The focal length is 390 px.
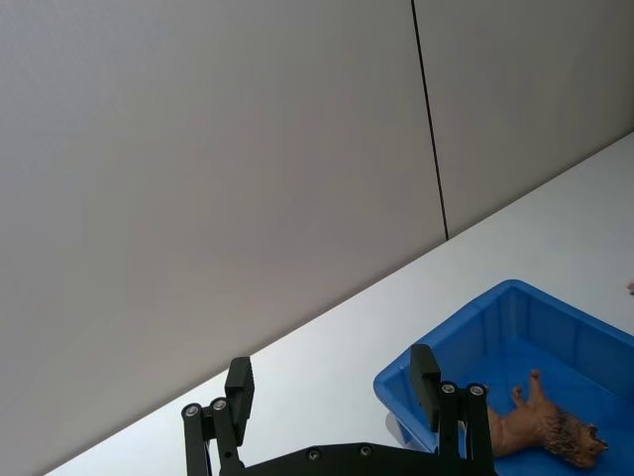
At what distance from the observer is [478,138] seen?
20.98 inches

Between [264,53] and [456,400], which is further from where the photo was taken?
[264,53]

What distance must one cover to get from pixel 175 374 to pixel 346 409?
20.3cm

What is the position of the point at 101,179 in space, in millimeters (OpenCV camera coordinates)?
(-195, -47, 348)

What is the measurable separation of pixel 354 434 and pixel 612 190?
50.2 centimetres

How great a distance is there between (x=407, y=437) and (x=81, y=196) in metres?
0.353

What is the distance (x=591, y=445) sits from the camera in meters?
0.273

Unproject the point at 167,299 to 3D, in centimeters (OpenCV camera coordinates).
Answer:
(-16.1, 7.2, 41.5)

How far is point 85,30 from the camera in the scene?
30.7 cm

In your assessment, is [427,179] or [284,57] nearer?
[284,57]

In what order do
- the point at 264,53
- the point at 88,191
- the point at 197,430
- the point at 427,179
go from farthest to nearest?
the point at 427,179 → the point at 264,53 → the point at 88,191 → the point at 197,430

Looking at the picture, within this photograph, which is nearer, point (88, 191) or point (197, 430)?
point (197, 430)

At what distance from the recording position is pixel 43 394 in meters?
0.388

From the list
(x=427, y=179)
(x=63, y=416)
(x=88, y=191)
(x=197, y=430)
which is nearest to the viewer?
(x=197, y=430)

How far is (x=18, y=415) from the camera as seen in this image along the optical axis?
38.4 cm

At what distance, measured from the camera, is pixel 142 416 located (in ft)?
1.463

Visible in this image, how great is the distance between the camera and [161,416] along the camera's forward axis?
431mm

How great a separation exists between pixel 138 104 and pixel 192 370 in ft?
0.978

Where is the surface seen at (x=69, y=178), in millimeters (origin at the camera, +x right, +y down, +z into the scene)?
(-217, -47, 337)

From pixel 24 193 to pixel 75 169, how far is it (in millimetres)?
45

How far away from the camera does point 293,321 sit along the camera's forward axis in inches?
19.70

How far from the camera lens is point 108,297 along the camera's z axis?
0.386 meters

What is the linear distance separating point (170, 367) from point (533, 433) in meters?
0.364
